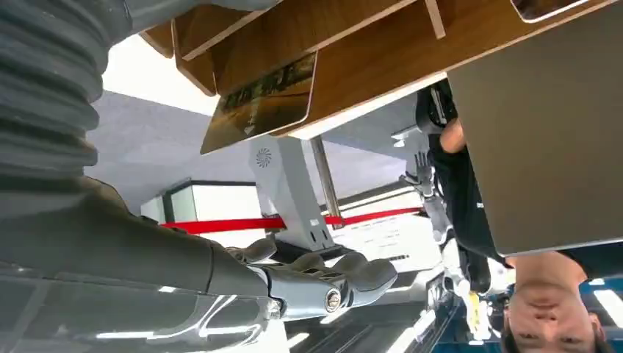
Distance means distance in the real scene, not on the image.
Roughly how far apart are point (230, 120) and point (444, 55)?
9.7cm

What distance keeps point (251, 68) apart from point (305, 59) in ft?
0.091

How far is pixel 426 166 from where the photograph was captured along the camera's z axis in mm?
1823

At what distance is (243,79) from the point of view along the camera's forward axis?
0.148 meters

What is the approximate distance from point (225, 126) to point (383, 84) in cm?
7.5

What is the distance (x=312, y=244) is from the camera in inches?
53.75

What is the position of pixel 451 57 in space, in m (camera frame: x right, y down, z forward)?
(0.059, -0.051, 0.134)

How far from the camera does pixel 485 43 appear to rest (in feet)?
0.418

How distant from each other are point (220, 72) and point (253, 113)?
0.041 meters

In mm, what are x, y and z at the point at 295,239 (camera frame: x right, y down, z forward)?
(-71, 263, 1386)

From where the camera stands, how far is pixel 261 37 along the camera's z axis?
0.486 feet

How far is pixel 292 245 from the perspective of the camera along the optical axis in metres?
1.389

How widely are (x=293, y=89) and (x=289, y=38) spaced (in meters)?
0.028

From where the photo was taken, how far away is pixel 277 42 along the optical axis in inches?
5.62

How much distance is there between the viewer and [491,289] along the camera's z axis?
1751 millimetres

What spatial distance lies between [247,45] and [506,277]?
6.822 ft

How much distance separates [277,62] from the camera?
0.140 meters

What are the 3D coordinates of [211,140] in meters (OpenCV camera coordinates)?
(-0.045, -0.017, 0.141)
